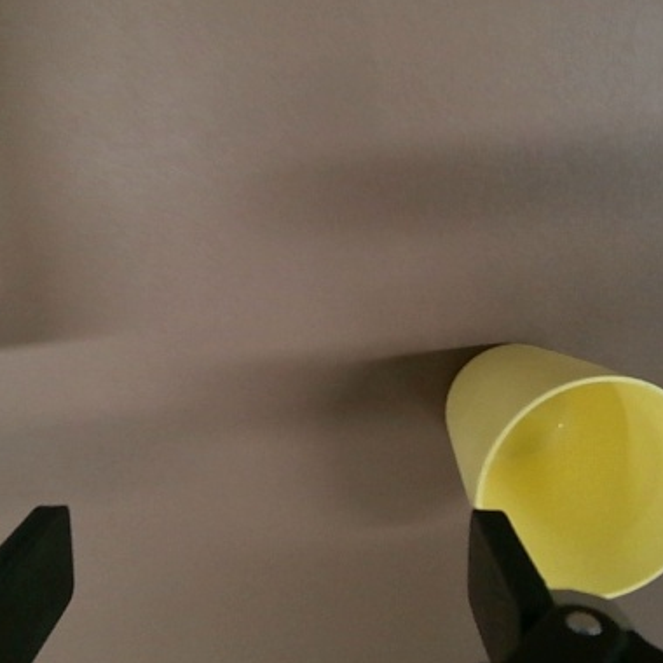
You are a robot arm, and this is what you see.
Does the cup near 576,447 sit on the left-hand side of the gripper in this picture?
No.

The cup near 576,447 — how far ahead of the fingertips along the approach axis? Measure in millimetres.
Approx. 111 mm.

